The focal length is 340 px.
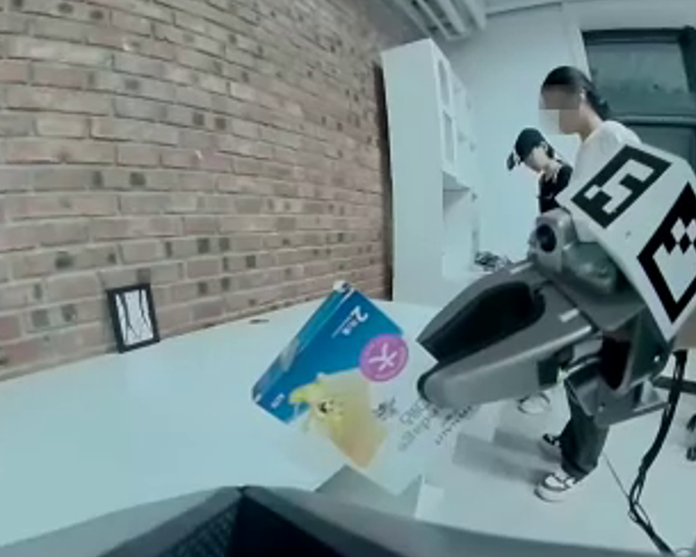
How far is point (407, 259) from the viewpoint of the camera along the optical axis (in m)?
1.798

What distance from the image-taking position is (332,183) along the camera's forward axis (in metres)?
1.443

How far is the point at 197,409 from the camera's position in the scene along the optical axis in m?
0.447

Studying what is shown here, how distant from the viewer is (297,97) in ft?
4.045

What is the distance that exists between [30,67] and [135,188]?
364 mm

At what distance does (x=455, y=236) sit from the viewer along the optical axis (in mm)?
2333

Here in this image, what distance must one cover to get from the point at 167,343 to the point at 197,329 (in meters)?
0.134

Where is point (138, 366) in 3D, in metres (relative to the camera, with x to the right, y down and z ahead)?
(-0.415, 0.175, 0.589)

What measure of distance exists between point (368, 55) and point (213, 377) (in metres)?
1.820

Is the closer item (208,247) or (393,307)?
(208,247)

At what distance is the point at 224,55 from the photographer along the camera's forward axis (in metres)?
0.929

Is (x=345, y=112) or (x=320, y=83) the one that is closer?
(x=320, y=83)

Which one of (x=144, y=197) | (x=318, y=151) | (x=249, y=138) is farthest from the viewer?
(x=318, y=151)

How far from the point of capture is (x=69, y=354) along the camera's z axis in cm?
56.5

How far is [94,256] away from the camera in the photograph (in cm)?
62.1

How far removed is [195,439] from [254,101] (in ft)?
3.400

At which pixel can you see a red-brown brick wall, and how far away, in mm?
(65, 87), 539 mm

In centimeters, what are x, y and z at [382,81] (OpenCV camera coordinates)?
(23.1, -108.2, 186.7)
